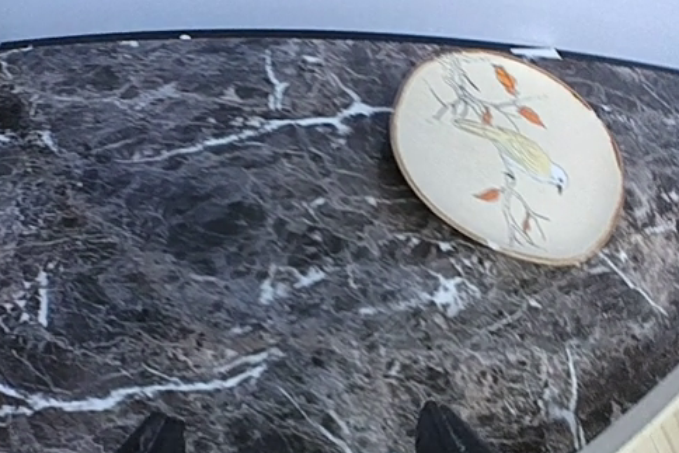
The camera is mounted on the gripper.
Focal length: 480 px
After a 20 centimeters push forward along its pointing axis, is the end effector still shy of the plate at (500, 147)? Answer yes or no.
yes
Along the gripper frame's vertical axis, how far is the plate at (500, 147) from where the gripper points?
down: 3.6 centimeters
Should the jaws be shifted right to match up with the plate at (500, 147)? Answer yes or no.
yes
